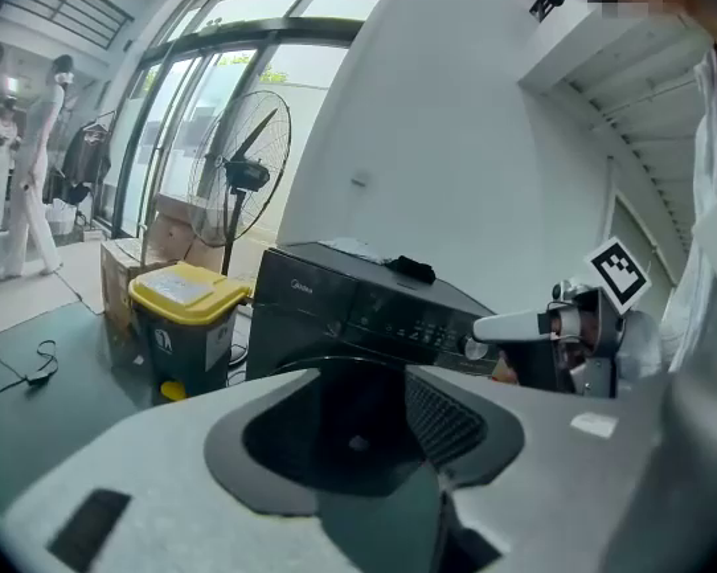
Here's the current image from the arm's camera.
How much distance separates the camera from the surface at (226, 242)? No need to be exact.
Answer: About 854 mm
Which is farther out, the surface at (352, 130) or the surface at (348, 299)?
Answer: The surface at (352, 130)
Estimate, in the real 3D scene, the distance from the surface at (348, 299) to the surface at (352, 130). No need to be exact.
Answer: About 1114 mm
